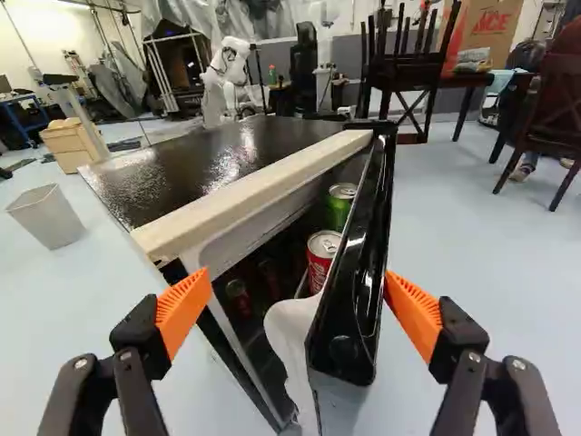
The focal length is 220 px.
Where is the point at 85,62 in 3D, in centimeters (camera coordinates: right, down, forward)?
(-571.7, -440.7, 549.4)

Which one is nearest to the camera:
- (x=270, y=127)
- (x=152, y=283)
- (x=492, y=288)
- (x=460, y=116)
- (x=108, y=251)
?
(x=270, y=127)

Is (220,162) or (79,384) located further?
(220,162)

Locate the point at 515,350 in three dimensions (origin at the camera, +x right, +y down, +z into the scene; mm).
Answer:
(822, 469, 801)

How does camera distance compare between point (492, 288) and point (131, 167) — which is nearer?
point (131, 167)

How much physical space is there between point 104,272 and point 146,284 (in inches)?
13.93

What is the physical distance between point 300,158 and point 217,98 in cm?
277.9

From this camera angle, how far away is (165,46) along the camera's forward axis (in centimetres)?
411.0

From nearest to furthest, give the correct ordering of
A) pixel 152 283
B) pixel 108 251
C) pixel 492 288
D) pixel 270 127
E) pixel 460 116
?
pixel 270 127 → pixel 492 288 → pixel 152 283 → pixel 108 251 → pixel 460 116

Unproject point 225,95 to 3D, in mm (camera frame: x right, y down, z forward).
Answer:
(-754, -1334, 2183)

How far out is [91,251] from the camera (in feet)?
4.823

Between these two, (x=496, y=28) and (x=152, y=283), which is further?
(x=496, y=28)

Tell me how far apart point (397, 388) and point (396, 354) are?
112 millimetres

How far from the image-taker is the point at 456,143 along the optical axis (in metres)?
2.643

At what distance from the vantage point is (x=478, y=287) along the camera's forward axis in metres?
1.027

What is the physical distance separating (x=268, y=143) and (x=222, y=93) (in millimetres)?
2485

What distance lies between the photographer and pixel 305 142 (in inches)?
15.74

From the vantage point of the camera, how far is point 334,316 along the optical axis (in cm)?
13.8

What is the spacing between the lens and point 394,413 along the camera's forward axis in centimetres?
67.6

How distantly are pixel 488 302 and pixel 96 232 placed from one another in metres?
2.547

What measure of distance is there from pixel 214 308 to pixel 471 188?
217.1 cm

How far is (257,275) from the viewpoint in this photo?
22.94 inches

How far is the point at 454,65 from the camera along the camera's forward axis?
182.1 cm
